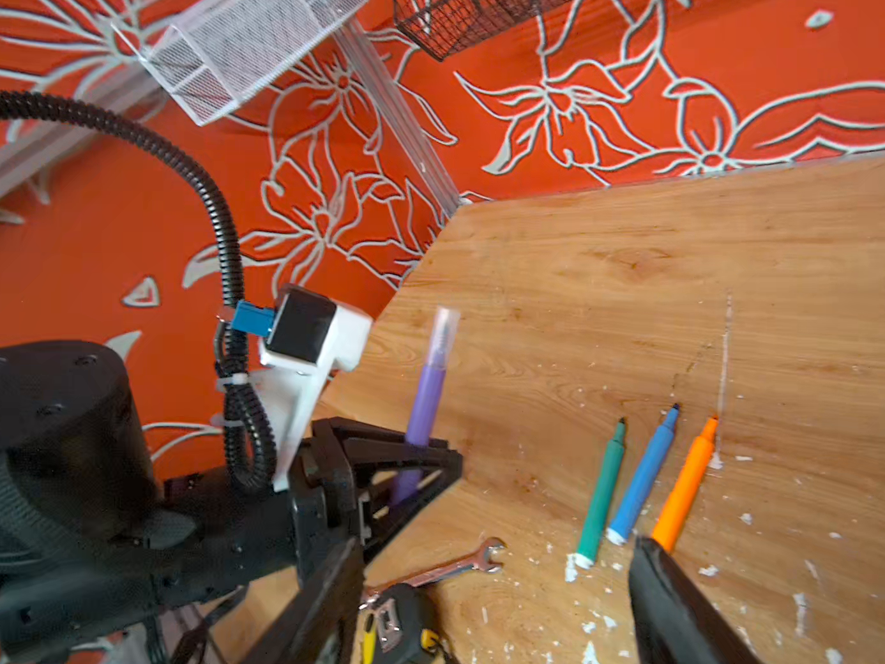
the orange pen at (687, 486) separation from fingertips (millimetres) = 287
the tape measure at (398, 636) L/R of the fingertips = left
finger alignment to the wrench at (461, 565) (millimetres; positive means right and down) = -28, 273
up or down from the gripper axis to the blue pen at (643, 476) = down
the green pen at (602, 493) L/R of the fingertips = right
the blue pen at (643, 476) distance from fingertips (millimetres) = 293
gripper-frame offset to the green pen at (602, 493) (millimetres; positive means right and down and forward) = 91, 198, 196
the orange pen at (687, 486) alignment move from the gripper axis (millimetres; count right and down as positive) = 150, 170
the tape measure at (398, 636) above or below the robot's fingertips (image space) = below
